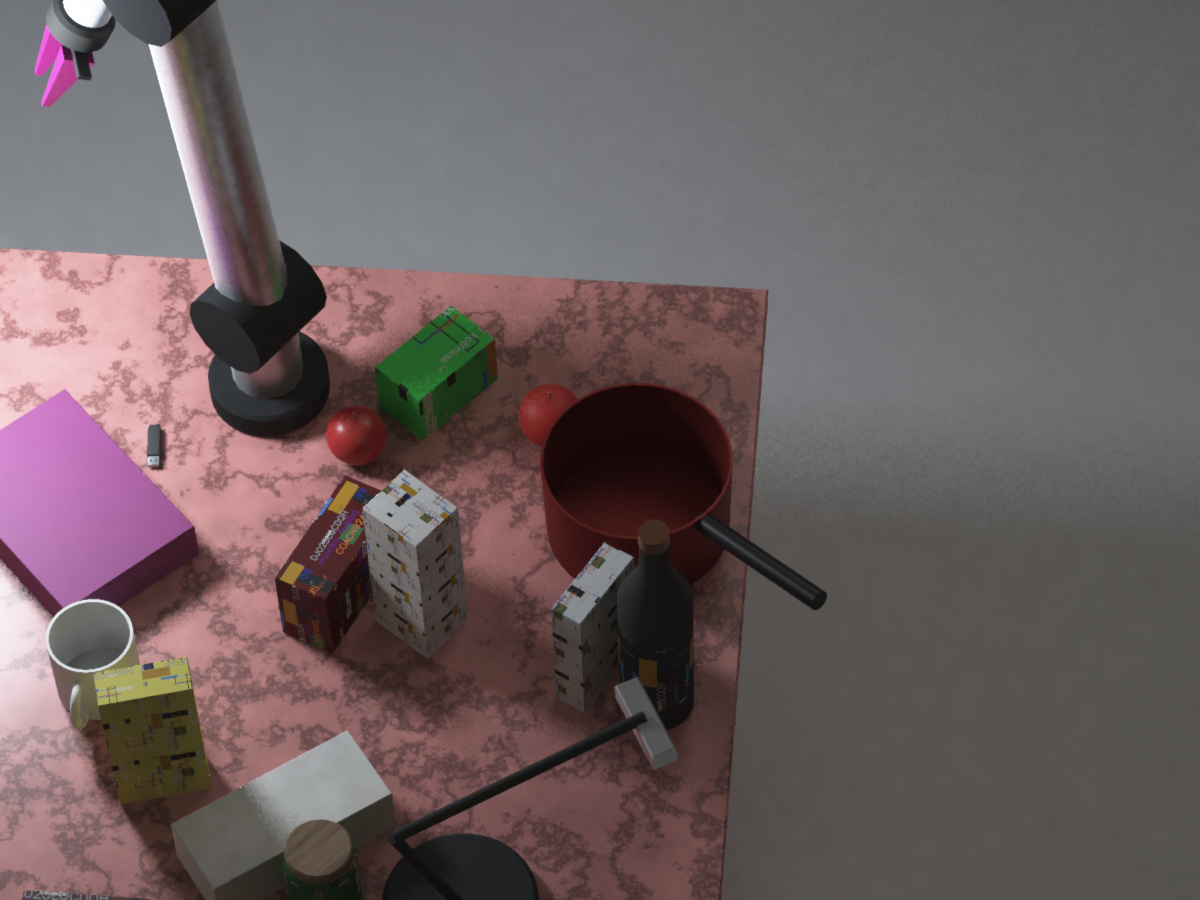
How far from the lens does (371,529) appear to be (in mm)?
4032

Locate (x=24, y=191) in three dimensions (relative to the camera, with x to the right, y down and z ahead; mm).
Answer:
(-779, -350, 5428)

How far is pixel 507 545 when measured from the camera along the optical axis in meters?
4.232

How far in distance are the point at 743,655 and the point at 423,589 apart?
984 mm

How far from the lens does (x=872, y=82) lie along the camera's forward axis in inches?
216.91

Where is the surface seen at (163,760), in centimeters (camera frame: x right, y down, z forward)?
(-43.6, 31.0, 400.4)

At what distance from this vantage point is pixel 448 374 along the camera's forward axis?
4.276m

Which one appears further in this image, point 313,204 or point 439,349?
point 313,204

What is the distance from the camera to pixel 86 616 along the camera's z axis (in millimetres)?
4112

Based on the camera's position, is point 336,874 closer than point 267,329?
Yes

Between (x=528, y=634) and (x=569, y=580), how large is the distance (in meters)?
0.079

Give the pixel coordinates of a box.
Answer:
[589, 628]

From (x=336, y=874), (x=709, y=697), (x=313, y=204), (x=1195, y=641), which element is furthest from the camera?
(x=313, y=204)

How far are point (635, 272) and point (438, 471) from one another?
108.6cm

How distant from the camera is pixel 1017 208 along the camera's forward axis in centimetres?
537.2

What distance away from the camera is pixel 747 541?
4.077 meters

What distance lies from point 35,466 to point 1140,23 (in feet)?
6.503

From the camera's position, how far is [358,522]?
413.0cm
